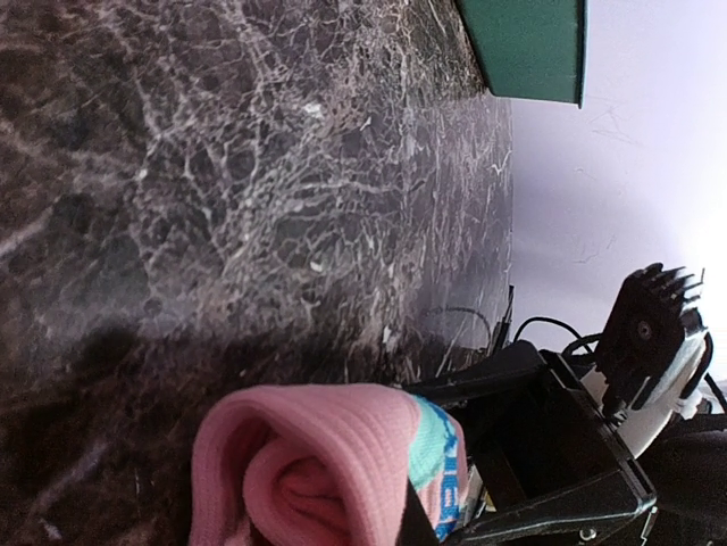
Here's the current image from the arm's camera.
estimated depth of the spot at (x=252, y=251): 80 millimeters
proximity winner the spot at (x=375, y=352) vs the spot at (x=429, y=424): the spot at (x=429, y=424)
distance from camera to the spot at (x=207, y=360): 71 millimeters
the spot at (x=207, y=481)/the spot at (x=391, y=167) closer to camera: the spot at (x=207, y=481)
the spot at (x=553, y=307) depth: 609 millimeters
